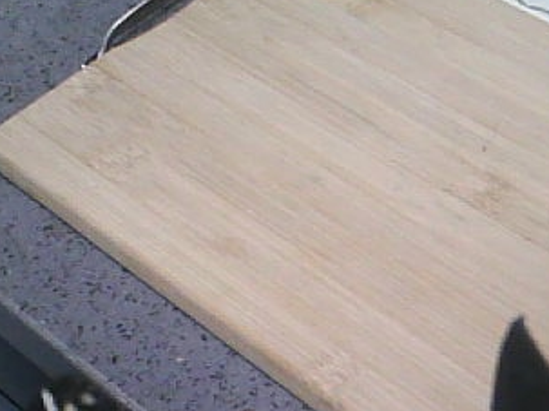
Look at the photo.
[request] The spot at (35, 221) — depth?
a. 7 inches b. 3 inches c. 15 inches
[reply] c.
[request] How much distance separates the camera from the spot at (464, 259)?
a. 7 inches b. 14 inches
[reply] b.
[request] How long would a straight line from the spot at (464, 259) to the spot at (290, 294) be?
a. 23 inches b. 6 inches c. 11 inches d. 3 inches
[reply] d.
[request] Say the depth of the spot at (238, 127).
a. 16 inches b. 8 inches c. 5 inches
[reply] a.
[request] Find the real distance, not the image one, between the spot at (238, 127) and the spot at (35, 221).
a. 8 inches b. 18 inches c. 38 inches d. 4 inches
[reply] d.
